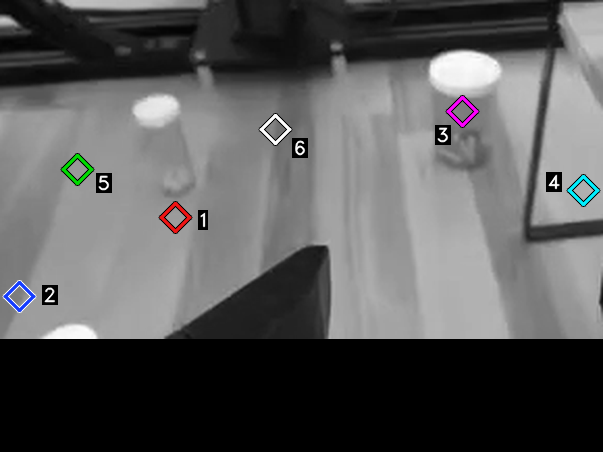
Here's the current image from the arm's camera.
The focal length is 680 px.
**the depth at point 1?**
~44.0 cm

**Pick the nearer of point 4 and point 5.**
Point 4

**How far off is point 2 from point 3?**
~27.9 cm

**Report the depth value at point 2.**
~40.3 cm

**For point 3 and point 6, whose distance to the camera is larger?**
Point 6

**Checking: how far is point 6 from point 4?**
~22.1 cm

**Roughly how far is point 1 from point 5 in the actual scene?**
~9.6 cm

